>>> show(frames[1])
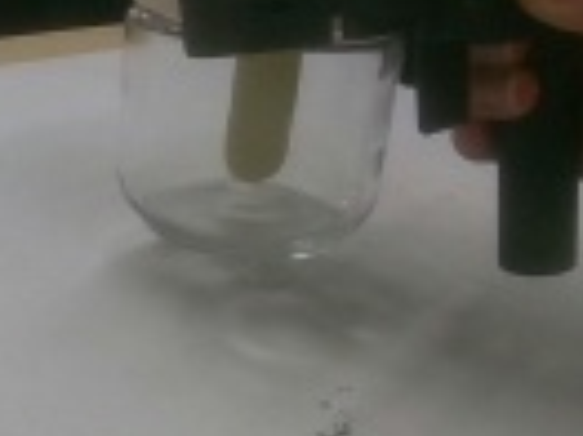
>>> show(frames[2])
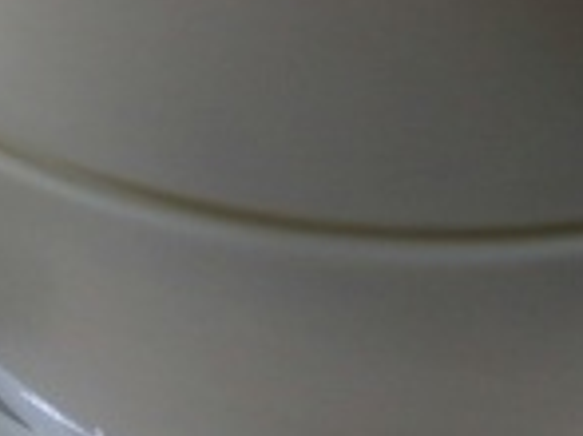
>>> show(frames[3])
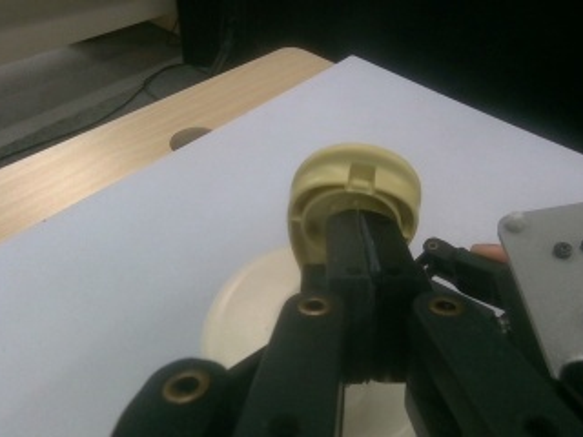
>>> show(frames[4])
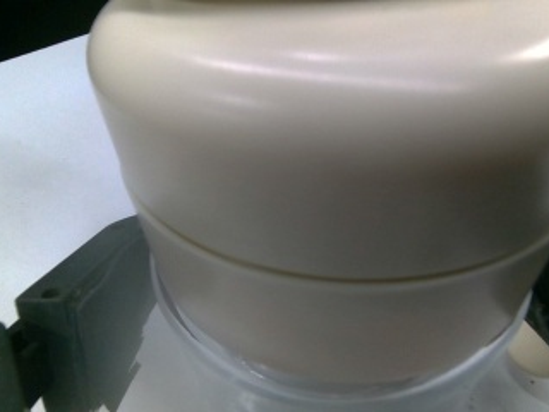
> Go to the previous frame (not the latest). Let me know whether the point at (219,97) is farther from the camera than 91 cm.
No
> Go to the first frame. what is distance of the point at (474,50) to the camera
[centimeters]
Looks like 28.4 cm.
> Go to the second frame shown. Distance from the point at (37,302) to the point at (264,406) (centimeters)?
Straight line: 1.8 cm.
